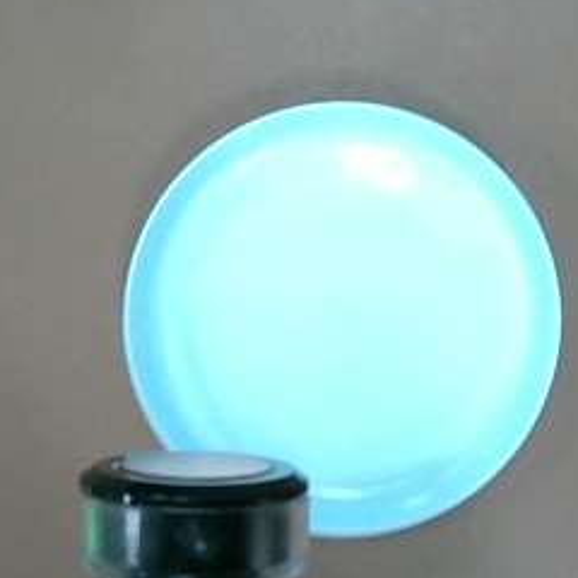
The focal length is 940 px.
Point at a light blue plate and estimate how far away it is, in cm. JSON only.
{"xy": [345, 297], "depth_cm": 40.9}
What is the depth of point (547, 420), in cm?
41.2
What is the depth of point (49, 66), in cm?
41.7
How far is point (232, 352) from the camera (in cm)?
41.7
